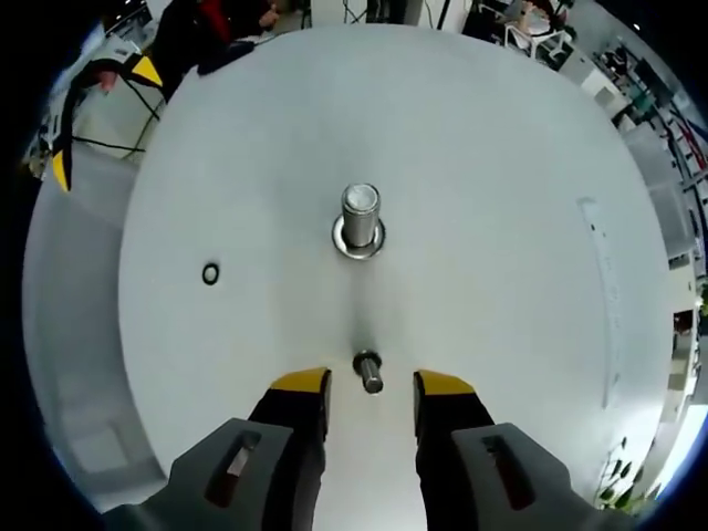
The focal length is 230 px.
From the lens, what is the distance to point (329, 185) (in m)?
0.181

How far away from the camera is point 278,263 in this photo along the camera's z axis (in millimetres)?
168

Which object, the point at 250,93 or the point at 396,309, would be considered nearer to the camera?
the point at 396,309

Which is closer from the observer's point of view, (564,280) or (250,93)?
(564,280)

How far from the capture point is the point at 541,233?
0.181m

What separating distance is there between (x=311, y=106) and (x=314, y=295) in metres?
0.197

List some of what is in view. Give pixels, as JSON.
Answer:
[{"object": "small bolt", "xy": [367, 371]}]

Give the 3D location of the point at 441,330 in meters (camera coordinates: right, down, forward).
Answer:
(0.058, 0.044, 0.161)

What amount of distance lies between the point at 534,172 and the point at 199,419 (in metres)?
0.421

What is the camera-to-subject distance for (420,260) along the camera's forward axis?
0.171 m

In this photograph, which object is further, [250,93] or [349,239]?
[250,93]

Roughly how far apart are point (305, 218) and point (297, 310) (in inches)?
2.76

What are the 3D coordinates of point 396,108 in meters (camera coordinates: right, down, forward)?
(0.036, -0.170, 0.203)

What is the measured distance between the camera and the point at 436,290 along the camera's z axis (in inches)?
6.57

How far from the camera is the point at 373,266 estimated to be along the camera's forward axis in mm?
169

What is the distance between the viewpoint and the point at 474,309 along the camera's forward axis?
165 millimetres

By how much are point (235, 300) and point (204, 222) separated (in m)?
0.080

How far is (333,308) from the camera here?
6.40 inches
